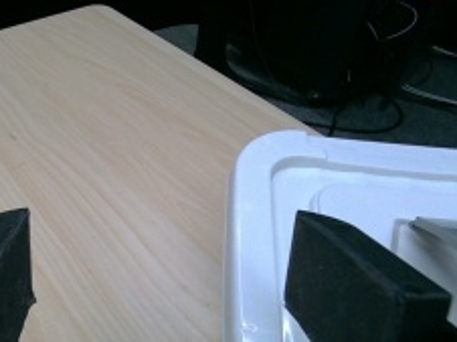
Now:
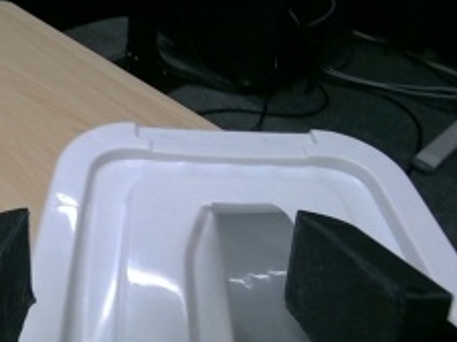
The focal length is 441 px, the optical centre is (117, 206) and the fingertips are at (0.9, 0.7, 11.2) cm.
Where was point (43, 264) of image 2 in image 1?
[247, 266]
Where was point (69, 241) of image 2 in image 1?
[269, 246]
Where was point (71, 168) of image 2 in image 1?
[252, 173]
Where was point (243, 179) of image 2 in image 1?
[427, 194]
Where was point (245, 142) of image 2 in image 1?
[422, 157]
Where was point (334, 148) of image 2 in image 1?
out of view
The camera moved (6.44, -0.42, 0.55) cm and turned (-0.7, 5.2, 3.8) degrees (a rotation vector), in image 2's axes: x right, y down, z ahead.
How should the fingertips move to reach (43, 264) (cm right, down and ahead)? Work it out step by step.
Match in image 1: (247, 266)
Lens distortion: small
Corrected for the turn = (247, 266) rotated by (0.7, -5.2, -3.8) degrees = (208, 252)
Parallax in x = 208 - 43 = 165 px
Pixels from centre = 208 - 117 = 91 px
Depth = (focal length * move right - pixels from centre * move ahead) / parallax = (441 * 6.44 - 91 * 0.55) / 165 = (2840.04 - 50.05) / 165 = 2789.99 / 165 = 16.9 cm
Right of the camera = (x - centre x) * depth / focal length = (43 - 117) * 16.9 / 441 = -2.8 cm
Down from the camera = (y - centre y) * depth / focal length = (264 - 206) * 16.9 / 441 = 2.2 cm
Offset = (right, down, depth) - fingertips = (-2.8, 2.2, 16.9) - (0.9, 0.7, 11.2) = (-3.7, 1.5, 5.7) cm
Between the fingers? no
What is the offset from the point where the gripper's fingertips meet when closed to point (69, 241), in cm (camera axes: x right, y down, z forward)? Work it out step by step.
Match in image 1: (269, 246)
Lens distortion: small
Corrected for the turn = (269, 246) rotated by (0.7, -5.2, -3.8) degrees = (227, 231)
Parallax in x = 227 - 69 = 158 px
Pixels from centre = 227 - 117 = 110 px
Depth = (focal length * move right - pixels from centre * move ahead) / parallax = (441 * 6.44 - 110 * 0.55) / 158 = (2840.04 - 60.5) / 158 = 2779.54 / 158 = 17.6 cm
Right of the camera = (x - centre x) * depth / focal length = (69 - 117) * 17.6 / 441 = -1.9 cm
Down from the camera = (y - centre y) * depth / focal length = (241 - 206) * 17.6 / 441 = 1.4 cm
Offset = (right, down, depth) - fingertips = (-1.9, 1.4, 17.6) - (0.9, 0.7, 11.2) = (-2.8, 0.7, 6.4) cm
Between the fingers? no
